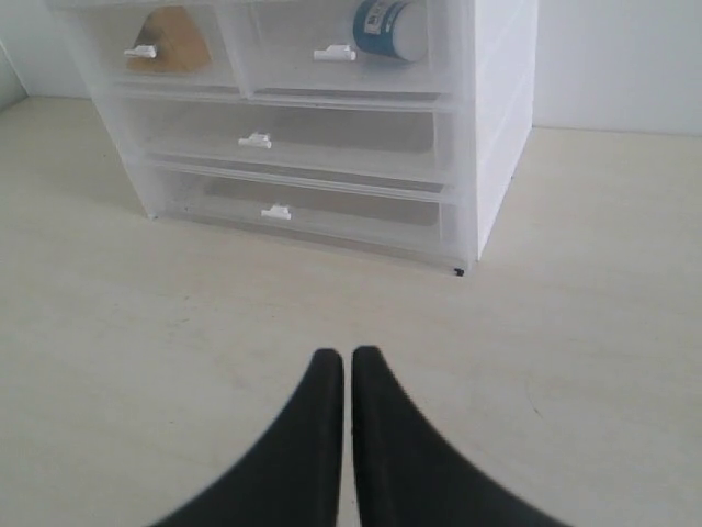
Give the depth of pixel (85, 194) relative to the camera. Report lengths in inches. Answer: 25.5 in.
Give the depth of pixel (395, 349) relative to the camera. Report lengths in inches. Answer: 15.2 in.
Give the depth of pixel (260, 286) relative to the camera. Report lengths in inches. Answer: 18.3 in.
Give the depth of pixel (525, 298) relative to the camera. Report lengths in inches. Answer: 15.9 in.
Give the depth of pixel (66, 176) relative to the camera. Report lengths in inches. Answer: 27.4 in.
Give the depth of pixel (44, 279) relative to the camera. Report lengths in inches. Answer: 20.7 in.
